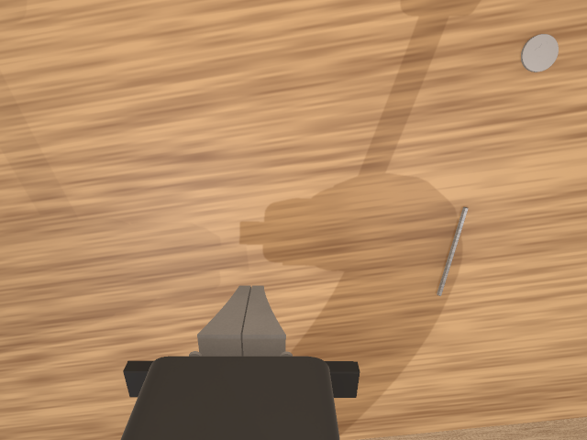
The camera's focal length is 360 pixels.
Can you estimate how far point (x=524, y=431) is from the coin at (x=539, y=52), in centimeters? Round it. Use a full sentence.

Measured in 3D, the distance from the coin at (x=539, y=52) to point (x=524, y=431) is 135 cm.

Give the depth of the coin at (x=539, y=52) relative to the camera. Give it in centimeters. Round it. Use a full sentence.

The coin at (x=539, y=52) lies at roughly 21 cm from the camera.

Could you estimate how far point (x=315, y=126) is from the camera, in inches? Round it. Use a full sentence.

From the viewpoint of this photo, point (x=315, y=126) is 9 in away.

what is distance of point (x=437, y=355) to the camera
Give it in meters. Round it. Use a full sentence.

The estimated depth of point (x=437, y=355) from the camera is 0.27 m.

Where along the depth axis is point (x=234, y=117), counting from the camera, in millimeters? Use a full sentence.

The z-distance from the camera to point (x=234, y=117) is 220 mm.

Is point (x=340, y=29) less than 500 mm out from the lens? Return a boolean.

True

